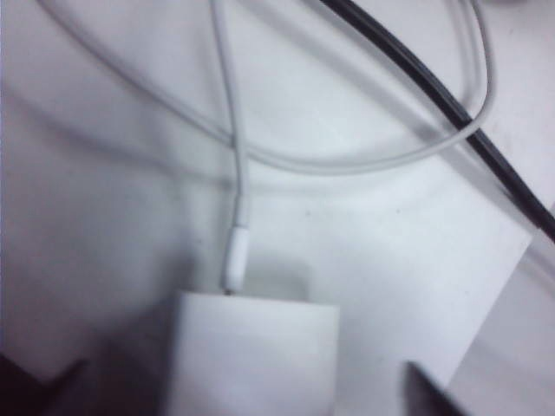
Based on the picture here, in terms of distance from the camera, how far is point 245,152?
0.438ft

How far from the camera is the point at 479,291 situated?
0.489 ft

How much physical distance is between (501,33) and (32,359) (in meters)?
0.21

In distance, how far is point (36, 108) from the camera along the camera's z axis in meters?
0.12

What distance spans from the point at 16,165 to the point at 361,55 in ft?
0.40

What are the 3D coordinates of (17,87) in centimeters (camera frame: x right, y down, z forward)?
(-8.0, -3.7, 11.9)

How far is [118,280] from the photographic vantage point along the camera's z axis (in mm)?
117

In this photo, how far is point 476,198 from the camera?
0.15 meters

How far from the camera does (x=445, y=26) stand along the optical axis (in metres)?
0.16

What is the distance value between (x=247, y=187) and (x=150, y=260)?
3.8cm

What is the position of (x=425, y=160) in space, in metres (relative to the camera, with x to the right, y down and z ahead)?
(0.054, -0.019, 0.151)

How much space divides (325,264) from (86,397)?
7.8 cm

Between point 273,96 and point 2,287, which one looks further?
point 273,96

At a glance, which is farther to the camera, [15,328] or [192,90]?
[192,90]

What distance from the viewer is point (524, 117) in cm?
16.7

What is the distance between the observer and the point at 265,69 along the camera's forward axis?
0.459ft

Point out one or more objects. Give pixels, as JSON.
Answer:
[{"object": "black cord", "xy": [450, 105]}]

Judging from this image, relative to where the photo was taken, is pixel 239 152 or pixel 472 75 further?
pixel 472 75
